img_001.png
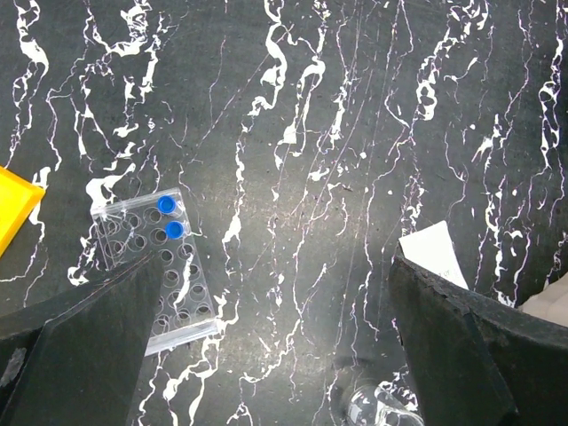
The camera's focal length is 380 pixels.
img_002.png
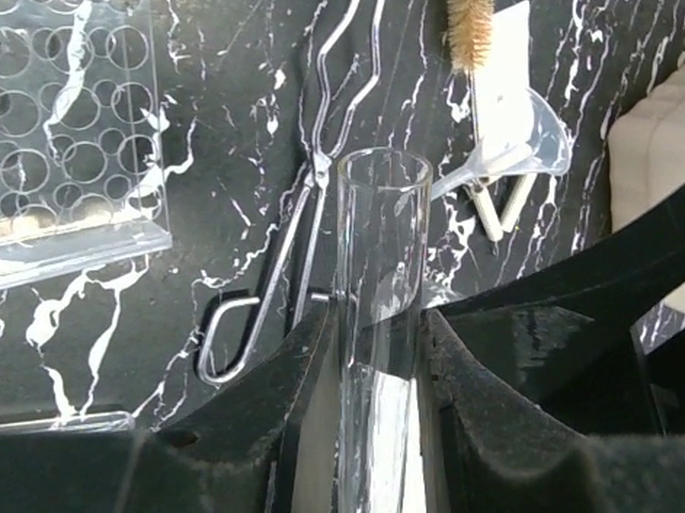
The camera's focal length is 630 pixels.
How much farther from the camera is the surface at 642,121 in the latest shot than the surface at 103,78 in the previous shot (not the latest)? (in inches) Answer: 4.9 inches.
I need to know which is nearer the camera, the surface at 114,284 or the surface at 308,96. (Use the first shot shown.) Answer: The surface at 114,284.
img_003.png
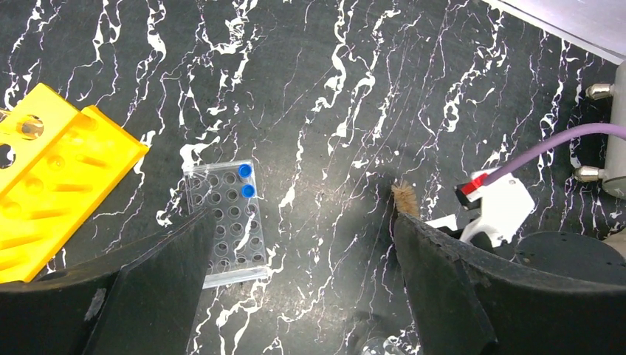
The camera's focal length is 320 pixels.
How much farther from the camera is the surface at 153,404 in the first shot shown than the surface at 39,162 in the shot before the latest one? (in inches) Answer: 4.4 inches.
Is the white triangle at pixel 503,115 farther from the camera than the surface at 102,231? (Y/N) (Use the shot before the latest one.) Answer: Y.
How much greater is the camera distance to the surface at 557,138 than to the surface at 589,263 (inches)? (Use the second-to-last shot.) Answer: 10.7 inches.
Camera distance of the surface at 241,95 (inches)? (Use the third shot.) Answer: 15.3 inches.
